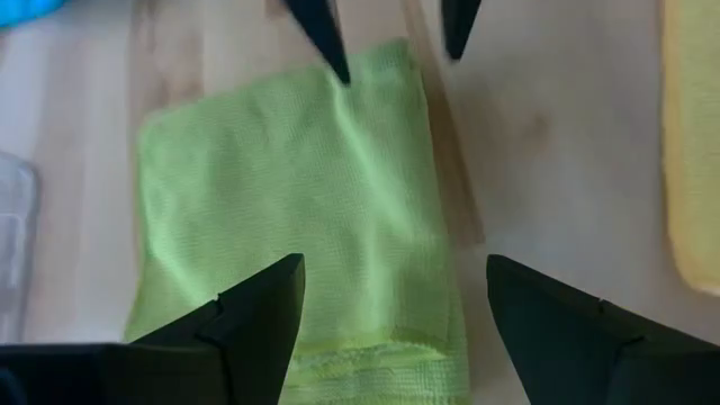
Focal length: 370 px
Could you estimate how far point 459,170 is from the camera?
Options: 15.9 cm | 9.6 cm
15.9 cm
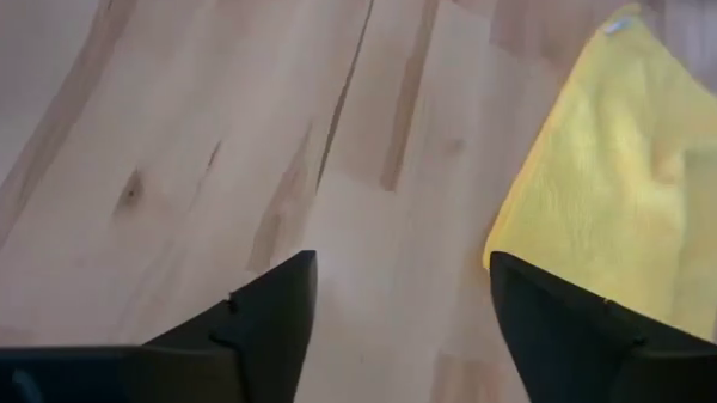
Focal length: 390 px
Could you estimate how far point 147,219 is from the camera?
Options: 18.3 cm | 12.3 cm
18.3 cm
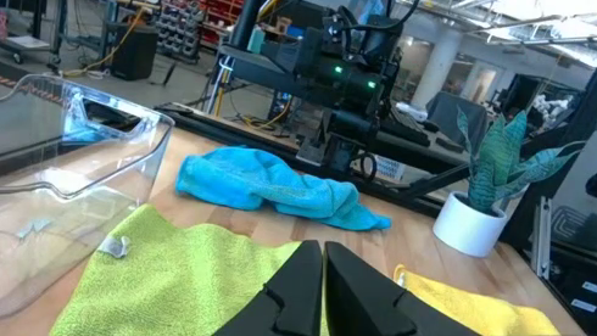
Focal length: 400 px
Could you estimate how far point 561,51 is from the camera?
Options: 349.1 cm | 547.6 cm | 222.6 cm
349.1 cm
